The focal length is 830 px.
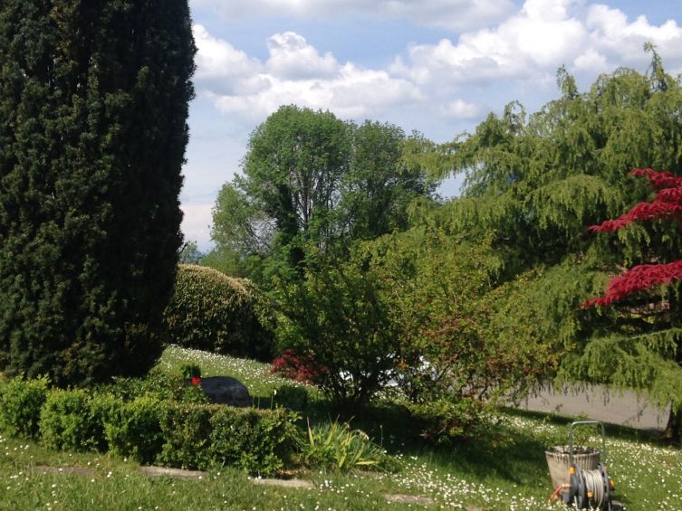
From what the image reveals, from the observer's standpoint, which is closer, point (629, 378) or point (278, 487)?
point (278, 487)

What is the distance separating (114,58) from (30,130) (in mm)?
1123

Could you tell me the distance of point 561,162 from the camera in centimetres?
1796

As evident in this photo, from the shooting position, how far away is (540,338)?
1654 cm

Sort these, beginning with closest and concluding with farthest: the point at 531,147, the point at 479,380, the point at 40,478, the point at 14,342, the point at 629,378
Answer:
the point at 40,478, the point at 14,342, the point at 479,380, the point at 629,378, the point at 531,147

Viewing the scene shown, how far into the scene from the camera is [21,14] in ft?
27.0

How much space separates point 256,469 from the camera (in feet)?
23.4

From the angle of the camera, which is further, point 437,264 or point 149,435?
point 437,264

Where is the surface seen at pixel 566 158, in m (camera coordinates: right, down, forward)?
(4.66, -2.01, 17.88)

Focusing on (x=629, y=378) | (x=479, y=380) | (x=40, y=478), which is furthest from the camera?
(x=629, y=378)

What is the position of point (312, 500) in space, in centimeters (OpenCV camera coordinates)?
(-22, 192, 647)

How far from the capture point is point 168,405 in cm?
708

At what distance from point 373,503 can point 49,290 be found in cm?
381

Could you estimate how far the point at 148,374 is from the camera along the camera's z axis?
8619 millimetres

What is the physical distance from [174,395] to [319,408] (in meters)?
2.91

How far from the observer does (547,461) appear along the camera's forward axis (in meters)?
9.33

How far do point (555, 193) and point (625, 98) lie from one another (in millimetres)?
2848

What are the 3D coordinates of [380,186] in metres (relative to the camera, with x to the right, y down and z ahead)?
(2.20, -3.88, 47.60)

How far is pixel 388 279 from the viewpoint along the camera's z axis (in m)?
9.91

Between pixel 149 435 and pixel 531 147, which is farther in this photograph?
pixel 531 147

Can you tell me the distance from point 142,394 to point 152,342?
1044 millimetres

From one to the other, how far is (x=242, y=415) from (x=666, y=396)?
10.4 meters

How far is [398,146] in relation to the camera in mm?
47585
